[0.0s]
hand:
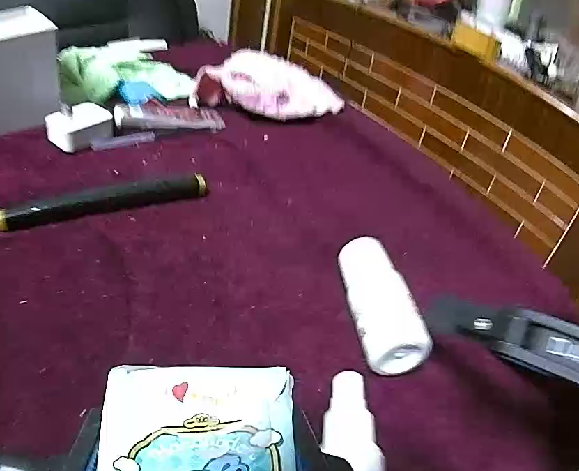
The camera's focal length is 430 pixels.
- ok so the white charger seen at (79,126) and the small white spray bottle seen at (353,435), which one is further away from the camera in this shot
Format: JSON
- {"estimate": "white charger"}
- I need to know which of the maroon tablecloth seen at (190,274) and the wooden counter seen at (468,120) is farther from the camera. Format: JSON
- {"estimate": "wooden counter"}
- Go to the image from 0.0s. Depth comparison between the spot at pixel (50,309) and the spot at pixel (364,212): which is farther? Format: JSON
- {"estimate": "spot at pixel (364,212)"}
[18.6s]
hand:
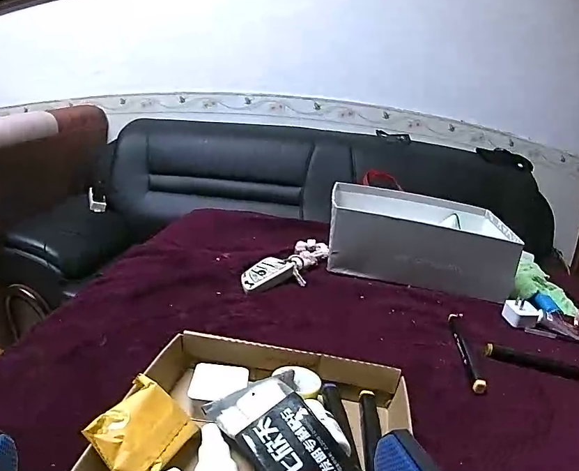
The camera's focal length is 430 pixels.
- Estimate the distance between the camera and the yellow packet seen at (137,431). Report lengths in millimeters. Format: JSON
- {"estimate_mm": 231}
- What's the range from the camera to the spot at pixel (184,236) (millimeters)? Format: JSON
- {"estimate_mm": 662}
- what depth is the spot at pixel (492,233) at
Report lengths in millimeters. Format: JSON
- {"estimate_mm": 656}
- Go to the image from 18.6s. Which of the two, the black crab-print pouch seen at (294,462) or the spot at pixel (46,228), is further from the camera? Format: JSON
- {"estimate": "spot at pixel (46,228)"}
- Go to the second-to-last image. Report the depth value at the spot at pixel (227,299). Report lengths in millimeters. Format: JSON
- {"estimate_mm": 233}
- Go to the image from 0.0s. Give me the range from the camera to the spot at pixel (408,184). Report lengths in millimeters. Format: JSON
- {"estimate_mm": 387}
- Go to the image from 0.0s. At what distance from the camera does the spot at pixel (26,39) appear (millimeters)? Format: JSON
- {"estimate_mm": 284}
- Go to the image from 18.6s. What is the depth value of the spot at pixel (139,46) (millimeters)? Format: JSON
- {"estimate_mm": 1703}
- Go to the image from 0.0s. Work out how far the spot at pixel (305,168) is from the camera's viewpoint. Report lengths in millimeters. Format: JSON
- {"estimate_mm": 367}
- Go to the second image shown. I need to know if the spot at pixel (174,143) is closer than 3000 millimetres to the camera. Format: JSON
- {"estimate": true}
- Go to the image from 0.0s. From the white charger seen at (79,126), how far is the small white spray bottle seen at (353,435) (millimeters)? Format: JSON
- {"estimate_mm": 303}
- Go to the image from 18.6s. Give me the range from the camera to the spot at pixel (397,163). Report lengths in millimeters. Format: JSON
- {"estimate_mm": 1581}
